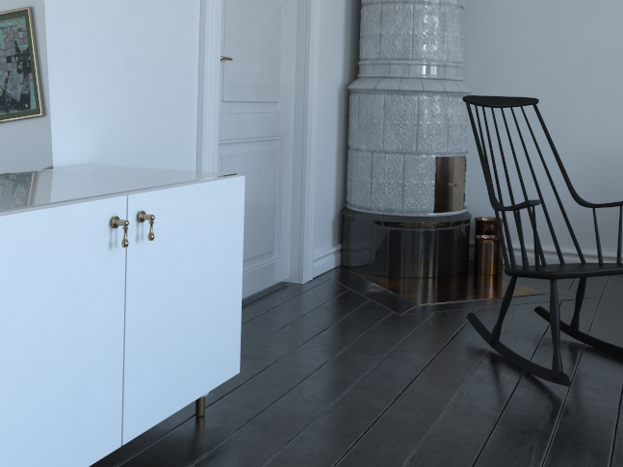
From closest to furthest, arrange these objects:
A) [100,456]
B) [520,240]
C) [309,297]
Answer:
[100,456]
[520,240]
[309,297]

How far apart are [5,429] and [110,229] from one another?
481 millimetres

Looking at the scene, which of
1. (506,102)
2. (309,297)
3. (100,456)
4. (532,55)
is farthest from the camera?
(532,55)

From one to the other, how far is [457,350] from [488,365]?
21cm

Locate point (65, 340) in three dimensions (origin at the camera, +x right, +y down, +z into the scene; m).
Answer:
(-0.53, 0.23, 1.93)

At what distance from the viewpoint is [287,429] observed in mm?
2587

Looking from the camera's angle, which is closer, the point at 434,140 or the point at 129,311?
the point at 129,311

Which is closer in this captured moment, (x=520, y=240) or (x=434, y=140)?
(x=520, y=240)

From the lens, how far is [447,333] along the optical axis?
11.8 ft

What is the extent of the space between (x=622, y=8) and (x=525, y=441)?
3052mm

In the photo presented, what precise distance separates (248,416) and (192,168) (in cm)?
112

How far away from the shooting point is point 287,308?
3.98 metres

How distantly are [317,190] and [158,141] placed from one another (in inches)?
61.8

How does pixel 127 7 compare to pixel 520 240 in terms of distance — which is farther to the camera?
pixel 520 240

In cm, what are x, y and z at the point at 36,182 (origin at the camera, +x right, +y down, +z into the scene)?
(-204, -39, 645)

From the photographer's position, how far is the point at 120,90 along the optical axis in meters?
2.92

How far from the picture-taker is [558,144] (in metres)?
4.89

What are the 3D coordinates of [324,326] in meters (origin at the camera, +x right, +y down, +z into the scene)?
(0.06, 0.39, 3.68)

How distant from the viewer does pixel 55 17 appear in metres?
2.58

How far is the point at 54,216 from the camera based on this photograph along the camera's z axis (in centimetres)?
184

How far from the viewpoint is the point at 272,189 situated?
4213 millimetres

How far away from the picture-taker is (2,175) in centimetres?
645

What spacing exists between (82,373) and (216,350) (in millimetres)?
616
